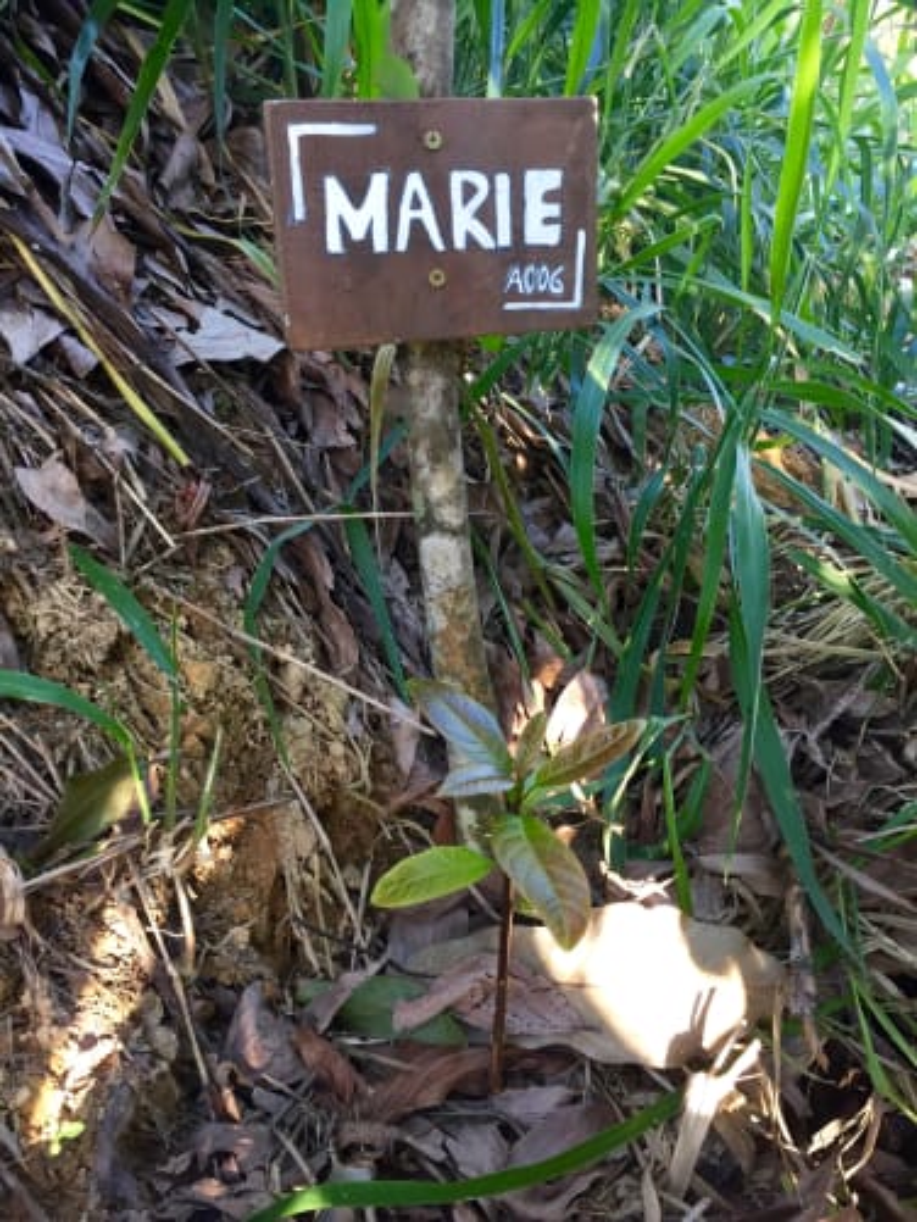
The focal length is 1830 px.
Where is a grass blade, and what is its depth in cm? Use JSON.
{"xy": [591, 432], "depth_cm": 95.2}
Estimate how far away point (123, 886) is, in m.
0.92
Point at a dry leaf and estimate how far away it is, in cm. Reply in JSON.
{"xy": [640, 981], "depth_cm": 94.5}
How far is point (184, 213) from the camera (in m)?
1.15
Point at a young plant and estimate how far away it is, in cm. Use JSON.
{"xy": [506, 828], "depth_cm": 82.5}
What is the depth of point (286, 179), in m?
0.83
